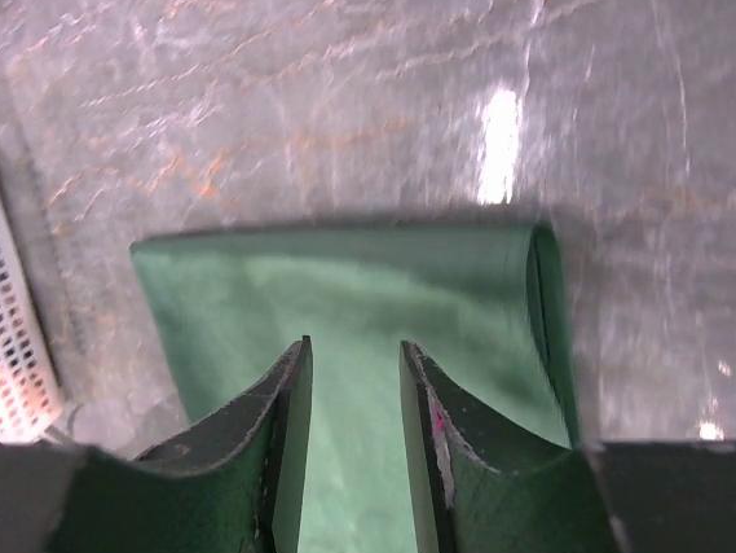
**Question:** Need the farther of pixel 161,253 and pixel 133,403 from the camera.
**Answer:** Pixel 133,403

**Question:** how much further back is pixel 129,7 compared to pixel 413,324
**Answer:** 3.7 centimetres

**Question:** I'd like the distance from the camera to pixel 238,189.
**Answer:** 24.6 centimetres

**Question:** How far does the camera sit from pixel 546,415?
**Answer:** 18.6 centimetres

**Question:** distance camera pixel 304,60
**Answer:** 20.0 centimetres

